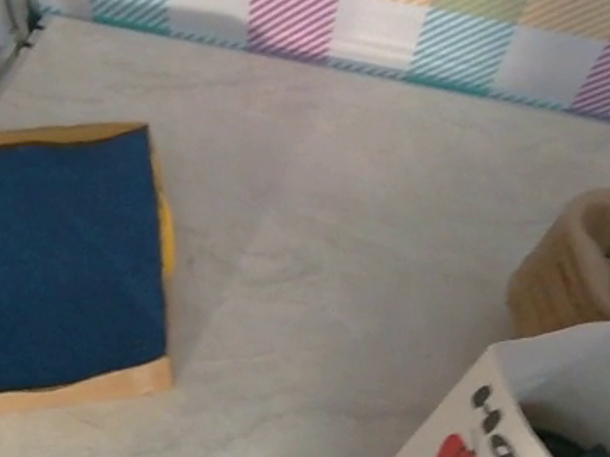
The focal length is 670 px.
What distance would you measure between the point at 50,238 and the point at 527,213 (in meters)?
0.407

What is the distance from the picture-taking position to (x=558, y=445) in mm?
340

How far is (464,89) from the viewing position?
71.2 cm

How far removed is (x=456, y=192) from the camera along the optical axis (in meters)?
0.613

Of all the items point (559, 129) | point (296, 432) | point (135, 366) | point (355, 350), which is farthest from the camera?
point (559, 129)

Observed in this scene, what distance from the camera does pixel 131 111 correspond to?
24.49 inches

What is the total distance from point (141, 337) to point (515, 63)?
0.462 meters

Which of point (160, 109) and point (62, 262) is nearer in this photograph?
point (62, 262)

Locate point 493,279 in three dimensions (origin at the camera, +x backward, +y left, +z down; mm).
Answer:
(-565, -156, 41)

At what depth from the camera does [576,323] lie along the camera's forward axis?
0.423m

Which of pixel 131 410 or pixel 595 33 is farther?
pixel 595 33

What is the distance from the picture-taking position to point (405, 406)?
1.625ft

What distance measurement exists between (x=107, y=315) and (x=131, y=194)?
4.02 inches

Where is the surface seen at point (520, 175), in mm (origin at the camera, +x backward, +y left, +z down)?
(-633, -202, -50)

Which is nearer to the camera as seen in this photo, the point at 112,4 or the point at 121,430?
the point at 121,430

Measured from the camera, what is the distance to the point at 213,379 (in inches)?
19.23

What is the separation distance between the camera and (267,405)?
1.586 ft

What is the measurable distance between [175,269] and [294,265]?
0.314ft

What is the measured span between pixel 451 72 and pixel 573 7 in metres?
0.134

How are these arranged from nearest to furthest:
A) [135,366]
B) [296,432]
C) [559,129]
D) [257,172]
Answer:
[135,366], [296,432], [257,172], [559,129]

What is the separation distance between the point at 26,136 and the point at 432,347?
36.2 cm

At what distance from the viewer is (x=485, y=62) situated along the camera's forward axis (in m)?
0.680

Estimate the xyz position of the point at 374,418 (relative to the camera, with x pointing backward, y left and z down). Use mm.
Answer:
(-488, -49, 133)
